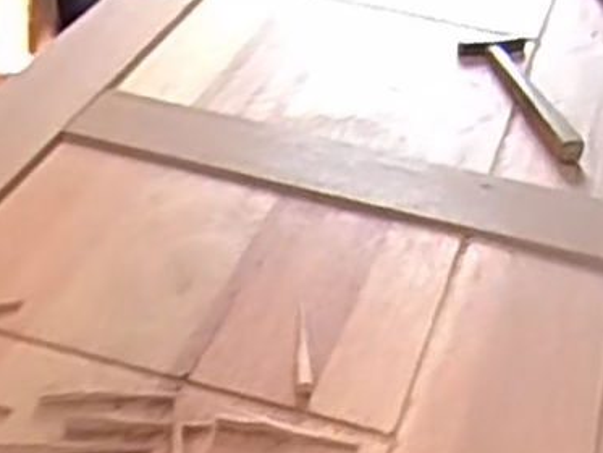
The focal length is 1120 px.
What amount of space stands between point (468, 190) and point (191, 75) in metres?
0.371

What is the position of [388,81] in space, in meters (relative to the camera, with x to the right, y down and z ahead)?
(0.106, -0.175, 1.348)

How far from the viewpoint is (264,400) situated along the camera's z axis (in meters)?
0.904

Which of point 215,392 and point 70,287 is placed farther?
point 70,287

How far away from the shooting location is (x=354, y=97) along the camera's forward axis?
131.4 centimetres

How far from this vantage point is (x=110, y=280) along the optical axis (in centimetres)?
101.6

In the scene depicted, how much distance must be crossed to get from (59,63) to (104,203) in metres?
0.287

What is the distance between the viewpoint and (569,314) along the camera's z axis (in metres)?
1.024

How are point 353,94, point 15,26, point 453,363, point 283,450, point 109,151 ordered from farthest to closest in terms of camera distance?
point 15,26 → point 353,94 → point 109,151 → point 453,363 → point 283,450

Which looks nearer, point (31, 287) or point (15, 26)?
point (31, 287)

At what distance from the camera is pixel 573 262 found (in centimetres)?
108.7

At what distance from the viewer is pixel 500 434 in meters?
0.889

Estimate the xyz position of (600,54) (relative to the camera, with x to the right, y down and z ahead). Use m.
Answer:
(0.397, -0.229, 1.467)

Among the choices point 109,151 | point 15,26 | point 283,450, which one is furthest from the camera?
point 15,26

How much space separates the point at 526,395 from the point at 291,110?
493mm

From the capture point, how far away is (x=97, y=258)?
3.413 feet

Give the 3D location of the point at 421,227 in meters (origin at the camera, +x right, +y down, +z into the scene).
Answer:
(0.119, 0.001, 1.111)

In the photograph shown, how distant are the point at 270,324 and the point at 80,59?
0.497 meters

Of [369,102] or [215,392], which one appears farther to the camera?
[369,102]

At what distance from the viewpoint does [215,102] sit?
1278 mm

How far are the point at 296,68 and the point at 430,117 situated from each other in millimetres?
179

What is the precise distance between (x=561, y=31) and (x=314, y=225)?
0.579 metres

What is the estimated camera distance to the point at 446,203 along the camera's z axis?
1.145 m
